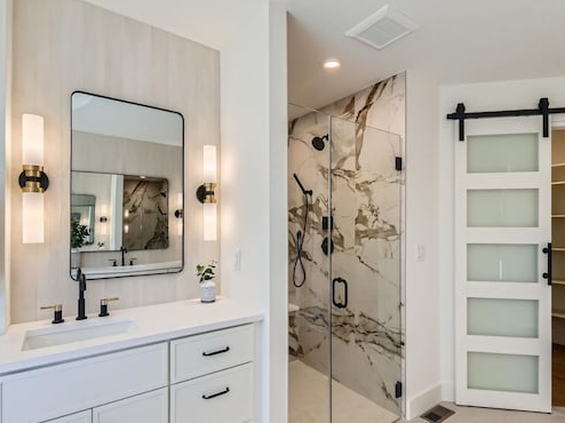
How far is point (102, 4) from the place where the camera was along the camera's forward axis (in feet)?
6.20

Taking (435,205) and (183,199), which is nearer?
(183,199)

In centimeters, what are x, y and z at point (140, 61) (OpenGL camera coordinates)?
(-84, 89, -204)

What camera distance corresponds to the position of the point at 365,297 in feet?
8.88

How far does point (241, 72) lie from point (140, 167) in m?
0.84

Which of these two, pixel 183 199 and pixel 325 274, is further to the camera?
pixel 325 274

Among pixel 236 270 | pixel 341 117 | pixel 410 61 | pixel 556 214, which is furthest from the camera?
pixel 556 214

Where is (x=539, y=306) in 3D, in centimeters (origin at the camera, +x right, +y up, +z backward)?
(205, -77, -264)

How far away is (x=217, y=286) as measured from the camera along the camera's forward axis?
2.24 m

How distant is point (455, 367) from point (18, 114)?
3435 mm

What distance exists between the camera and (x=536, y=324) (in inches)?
104

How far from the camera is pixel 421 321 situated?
2679 millimetres

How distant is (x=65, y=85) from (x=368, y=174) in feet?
6.85

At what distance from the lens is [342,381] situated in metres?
2.63

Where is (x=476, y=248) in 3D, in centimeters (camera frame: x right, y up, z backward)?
(164, -32, -282)

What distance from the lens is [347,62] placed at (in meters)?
2.49

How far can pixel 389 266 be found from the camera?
2726 mm

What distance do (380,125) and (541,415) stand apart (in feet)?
8.59

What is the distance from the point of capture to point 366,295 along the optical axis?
2708mm

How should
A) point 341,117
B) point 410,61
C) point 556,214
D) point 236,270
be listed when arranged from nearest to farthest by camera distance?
point 236,270
point 410,61
point 341,117
point 556,214

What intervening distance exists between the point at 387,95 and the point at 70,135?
7.48ft

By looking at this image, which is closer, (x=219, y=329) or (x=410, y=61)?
(x=219, y=329)

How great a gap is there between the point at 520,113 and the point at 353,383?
8.42 ft
